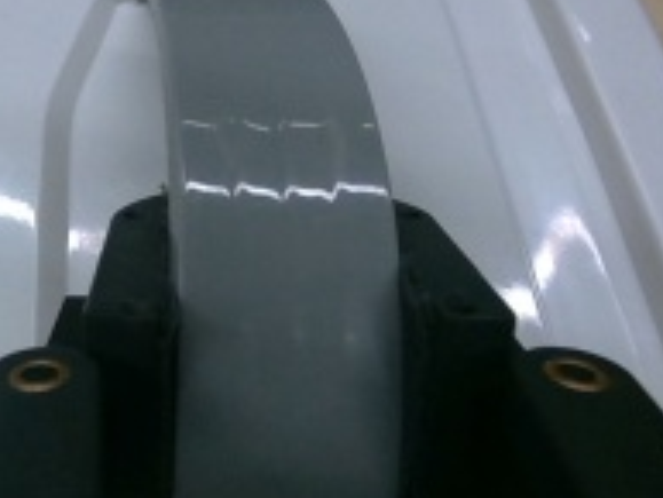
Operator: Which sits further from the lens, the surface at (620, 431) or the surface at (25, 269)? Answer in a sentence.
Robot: Comparing how far the surface at (25, 269) and the surface at (620, 431) are from the camera, the farther is the surface at (25, 269).
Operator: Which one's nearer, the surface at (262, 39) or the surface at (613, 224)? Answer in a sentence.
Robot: Between the surface at (262, 39) and the surface at (613, 224), the lens is nearest to the surface at (262, 39).
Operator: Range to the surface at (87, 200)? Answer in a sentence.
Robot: By my estimate, the surface at (87, 200) is 12.9 cm from the camera.
